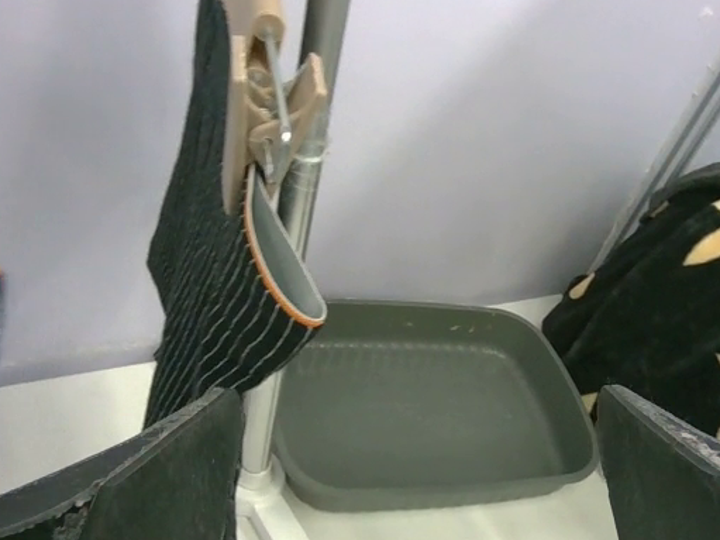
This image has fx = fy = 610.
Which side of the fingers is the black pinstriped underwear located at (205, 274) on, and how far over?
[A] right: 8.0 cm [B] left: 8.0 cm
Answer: B
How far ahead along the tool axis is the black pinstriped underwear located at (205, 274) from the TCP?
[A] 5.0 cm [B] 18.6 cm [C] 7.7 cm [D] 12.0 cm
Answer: C
